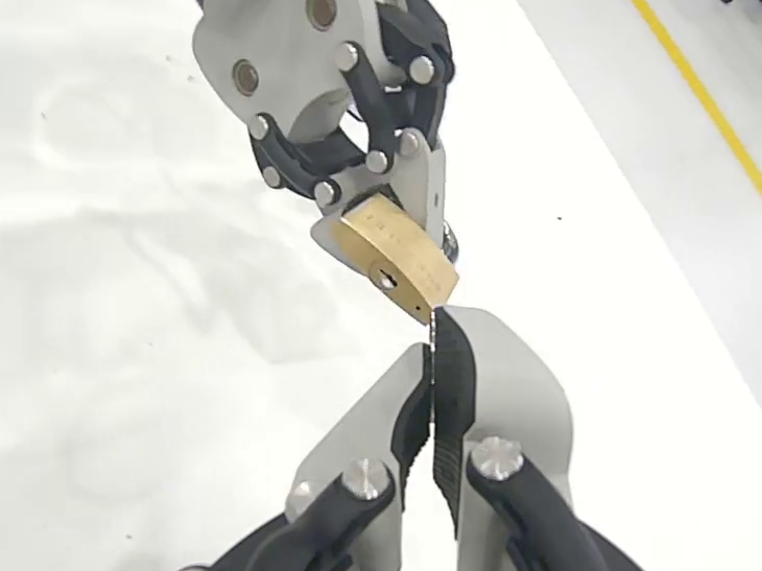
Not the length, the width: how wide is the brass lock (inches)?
1

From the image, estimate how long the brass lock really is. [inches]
2

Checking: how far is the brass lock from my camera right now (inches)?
7

